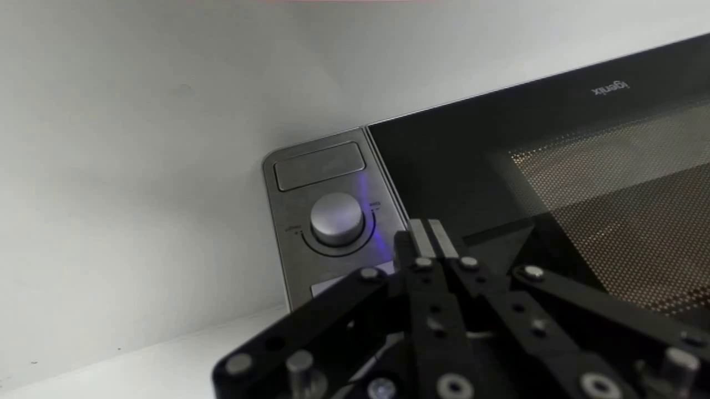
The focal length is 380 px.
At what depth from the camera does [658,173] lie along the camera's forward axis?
0.764ft

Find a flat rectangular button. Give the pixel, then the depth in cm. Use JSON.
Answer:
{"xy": [320, 167], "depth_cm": 25.4}

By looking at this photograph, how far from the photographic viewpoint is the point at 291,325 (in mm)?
97

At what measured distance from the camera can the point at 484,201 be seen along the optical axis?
0.750 ft

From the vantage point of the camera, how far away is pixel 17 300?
33.8cm

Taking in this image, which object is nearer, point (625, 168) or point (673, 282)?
point (673, 282)

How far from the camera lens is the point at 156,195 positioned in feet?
0.936

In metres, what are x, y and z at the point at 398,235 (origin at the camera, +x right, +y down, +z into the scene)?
(0.020, 0.015, 0.157)

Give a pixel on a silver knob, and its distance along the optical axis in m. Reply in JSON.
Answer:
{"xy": [336, 218], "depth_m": 0.216}

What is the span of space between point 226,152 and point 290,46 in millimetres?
92

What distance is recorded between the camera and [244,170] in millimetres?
290

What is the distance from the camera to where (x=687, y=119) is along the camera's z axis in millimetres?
255

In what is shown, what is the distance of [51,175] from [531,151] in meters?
0.313

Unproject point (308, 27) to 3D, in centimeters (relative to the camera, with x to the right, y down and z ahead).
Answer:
(-2.3, -9.8, 21.6)

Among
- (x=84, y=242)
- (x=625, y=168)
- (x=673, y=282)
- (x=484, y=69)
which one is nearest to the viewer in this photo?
(x=673, y=282)

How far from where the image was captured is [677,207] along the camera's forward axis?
0.719 feet

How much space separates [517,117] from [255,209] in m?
0.220

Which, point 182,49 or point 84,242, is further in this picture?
point 84,242

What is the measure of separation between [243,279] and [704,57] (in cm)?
45.1
